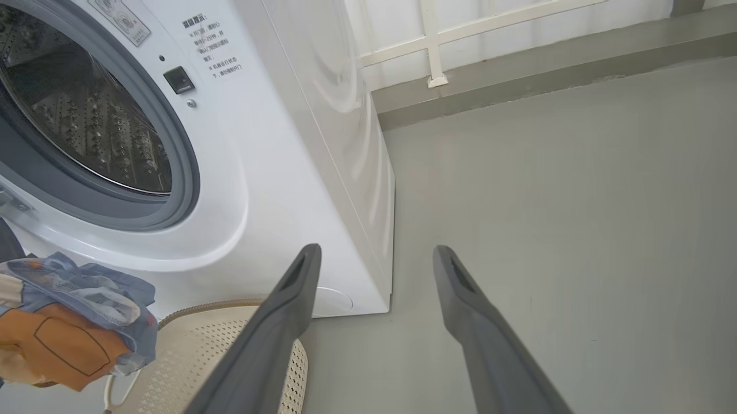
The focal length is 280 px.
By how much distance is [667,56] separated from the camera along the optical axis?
78.6 cm

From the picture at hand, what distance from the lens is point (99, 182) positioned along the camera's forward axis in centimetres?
43.6

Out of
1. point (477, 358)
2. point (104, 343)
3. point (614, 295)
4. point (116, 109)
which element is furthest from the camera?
point (116, 109)

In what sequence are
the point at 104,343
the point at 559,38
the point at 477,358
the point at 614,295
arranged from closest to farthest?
the point at 477,358, the point at 104,343, the point at 614,295, the point at 559,38

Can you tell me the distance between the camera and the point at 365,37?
0.933m

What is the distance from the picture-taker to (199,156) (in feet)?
1.049

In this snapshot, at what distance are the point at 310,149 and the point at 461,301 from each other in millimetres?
245

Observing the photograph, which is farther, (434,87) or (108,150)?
(434,87)

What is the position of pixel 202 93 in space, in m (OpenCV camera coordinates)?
(-0.157, -0.107, 0.264)

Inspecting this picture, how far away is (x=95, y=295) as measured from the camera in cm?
27.4

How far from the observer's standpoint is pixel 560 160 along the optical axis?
2.187 ft

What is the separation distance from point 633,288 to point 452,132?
61.5 centimetres

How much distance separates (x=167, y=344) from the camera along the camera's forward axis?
49.1 centimetres

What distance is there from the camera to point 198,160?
12.73 inches

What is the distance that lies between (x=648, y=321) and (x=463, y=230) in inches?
12.13

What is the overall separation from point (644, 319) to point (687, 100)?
2.195 feet

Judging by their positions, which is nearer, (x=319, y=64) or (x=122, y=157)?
(x=319, y=64)

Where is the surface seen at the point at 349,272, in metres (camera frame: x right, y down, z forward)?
(-0.030, 0.094, 0.416)

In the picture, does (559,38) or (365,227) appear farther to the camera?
(559,38)

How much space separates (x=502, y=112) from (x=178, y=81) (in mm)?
894

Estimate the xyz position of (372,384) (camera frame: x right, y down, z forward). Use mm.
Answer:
(4, 269, 432)

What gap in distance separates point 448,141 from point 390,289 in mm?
539

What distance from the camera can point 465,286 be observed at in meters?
0.088
